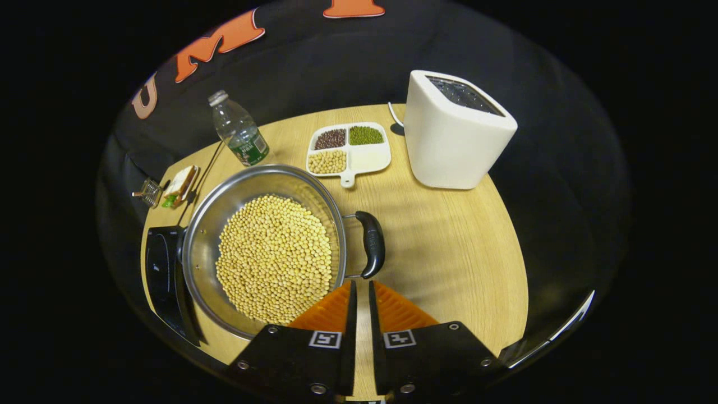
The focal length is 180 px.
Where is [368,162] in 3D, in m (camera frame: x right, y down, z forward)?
(0.014, -0.083, 0.291)

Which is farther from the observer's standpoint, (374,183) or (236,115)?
(374,183)

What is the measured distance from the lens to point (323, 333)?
2.42 inches

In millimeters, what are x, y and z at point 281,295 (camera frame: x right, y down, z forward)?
(-100, 129, 186)

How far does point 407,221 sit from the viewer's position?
0.782 feet

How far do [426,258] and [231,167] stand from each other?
0.442 metres

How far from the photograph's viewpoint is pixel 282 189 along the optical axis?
246 millimetres

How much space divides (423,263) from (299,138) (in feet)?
1.213

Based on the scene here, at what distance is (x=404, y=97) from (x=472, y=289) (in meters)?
0.549

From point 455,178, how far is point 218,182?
47.0 cm

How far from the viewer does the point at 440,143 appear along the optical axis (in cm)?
17.9

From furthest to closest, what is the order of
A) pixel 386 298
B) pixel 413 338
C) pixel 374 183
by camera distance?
pixel 374 183
pixel 386 298
pixel 413 338

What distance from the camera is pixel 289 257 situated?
8.53 inches

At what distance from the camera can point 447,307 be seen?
0.567 feet

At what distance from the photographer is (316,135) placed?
0.342 meters

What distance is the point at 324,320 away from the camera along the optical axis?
0.081m

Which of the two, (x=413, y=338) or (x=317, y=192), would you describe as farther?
(x=317, y=192)

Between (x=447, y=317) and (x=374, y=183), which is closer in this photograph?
(x=447, y=317)

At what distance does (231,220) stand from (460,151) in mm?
348

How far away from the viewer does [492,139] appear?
14.8 centimetres

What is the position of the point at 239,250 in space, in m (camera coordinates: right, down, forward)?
(-0.183, 0.076, 0.219)

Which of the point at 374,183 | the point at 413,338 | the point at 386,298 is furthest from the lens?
the point at 374,183

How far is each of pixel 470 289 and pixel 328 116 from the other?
1.651ft
